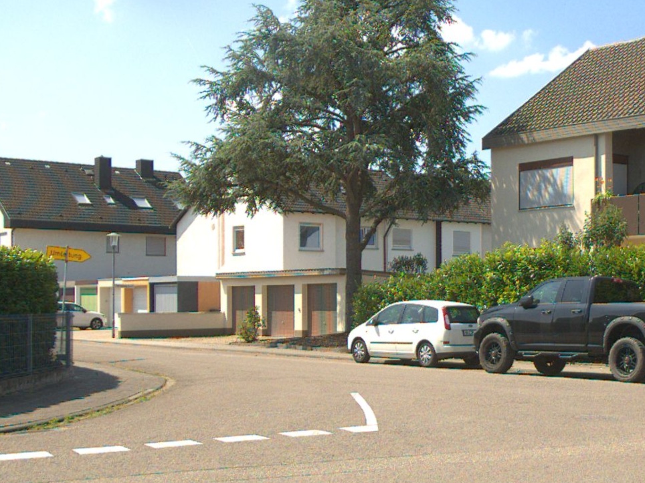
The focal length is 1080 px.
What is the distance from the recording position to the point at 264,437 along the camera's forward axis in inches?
462

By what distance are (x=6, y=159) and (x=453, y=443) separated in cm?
6907

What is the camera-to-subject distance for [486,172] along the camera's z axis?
40949 millimetres

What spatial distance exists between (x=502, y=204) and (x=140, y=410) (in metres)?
22.8

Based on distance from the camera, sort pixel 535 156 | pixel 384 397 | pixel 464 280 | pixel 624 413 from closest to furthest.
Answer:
pixel 624 413
pixel 384 397
pixel 464 280
pixel 535 156

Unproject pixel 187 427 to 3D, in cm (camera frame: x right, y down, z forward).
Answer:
(-165, 217, 1332)

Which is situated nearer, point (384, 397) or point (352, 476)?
point (352, 476)

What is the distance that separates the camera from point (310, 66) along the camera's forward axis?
1449 inches

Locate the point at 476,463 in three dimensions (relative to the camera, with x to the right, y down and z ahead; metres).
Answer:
(1.34, 1.86, 9.30)

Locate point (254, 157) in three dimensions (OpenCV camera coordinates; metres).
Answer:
(-2.09, -2.50, 34.40)

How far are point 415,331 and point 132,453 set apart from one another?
16446 mm

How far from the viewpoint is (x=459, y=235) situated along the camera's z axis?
63.9m

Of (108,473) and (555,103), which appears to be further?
(555,103)

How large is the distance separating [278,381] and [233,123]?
15.9m

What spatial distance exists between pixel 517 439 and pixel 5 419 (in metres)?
7.54

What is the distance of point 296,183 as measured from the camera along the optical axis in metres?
43.7

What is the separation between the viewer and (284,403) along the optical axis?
1636 cm

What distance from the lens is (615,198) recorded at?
32.2 m

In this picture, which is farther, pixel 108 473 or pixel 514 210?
pixel 514 210

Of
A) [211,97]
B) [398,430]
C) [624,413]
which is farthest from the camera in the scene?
[211,97]

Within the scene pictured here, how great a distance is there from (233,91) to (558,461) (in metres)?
30.7

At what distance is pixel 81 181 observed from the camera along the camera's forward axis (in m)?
77.2

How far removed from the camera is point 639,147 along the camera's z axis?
33.8 metres
